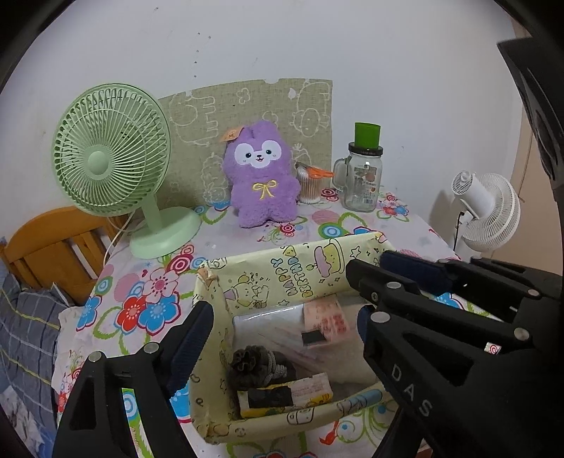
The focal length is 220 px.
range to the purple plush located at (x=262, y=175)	15.2 inches
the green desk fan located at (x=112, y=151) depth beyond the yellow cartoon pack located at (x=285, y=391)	2.6 inches
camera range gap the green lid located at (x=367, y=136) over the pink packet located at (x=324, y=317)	5.8 inches
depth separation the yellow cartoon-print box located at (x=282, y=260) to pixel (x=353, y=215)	8.8 inches
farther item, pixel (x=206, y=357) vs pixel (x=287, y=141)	pixel (x=287, y=141)
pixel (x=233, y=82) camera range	14.1 inches
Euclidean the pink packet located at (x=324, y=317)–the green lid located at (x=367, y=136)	13.4 inches
